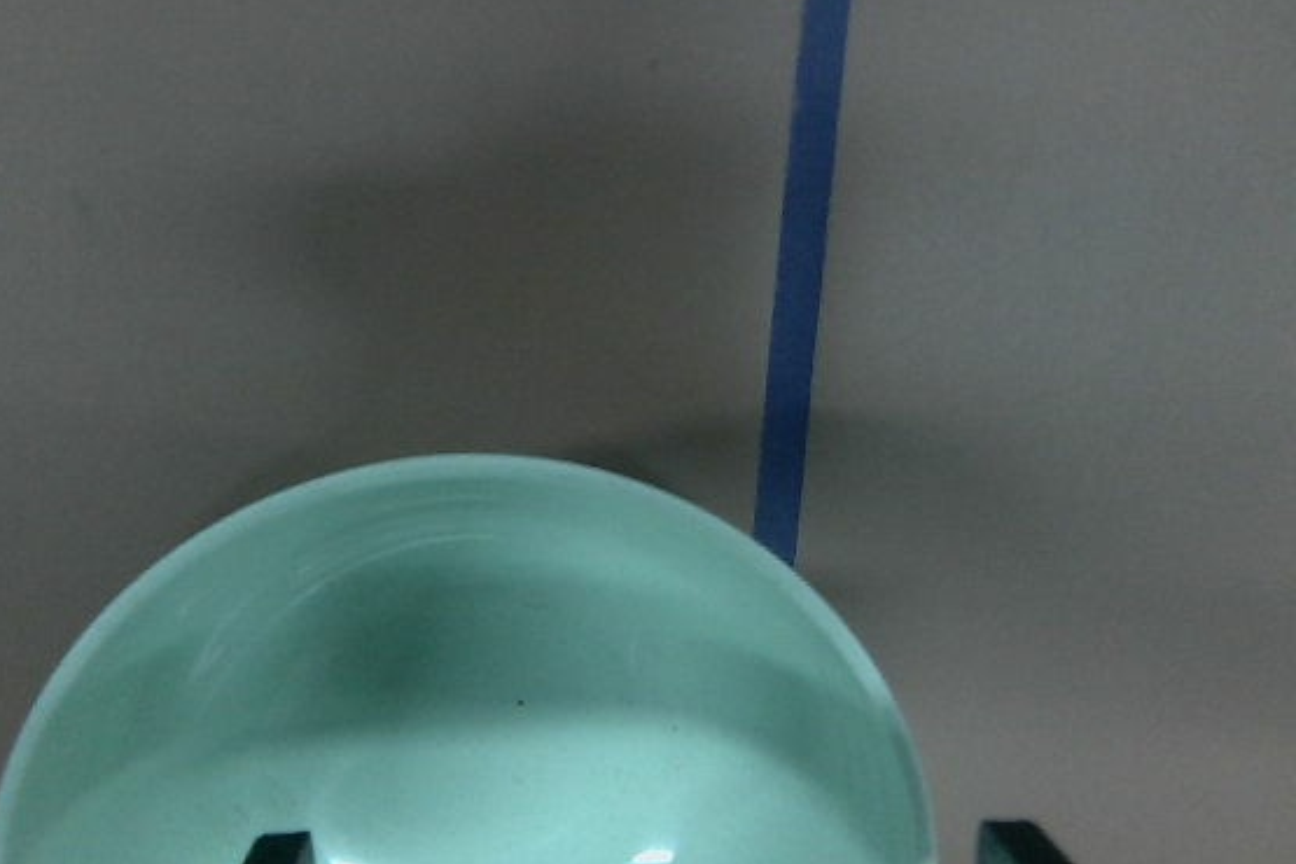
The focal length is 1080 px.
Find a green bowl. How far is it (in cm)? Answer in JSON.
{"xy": [591, 762], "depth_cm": 22.6}
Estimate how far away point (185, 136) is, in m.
0.212
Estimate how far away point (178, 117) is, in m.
0.211
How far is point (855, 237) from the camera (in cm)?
22.2
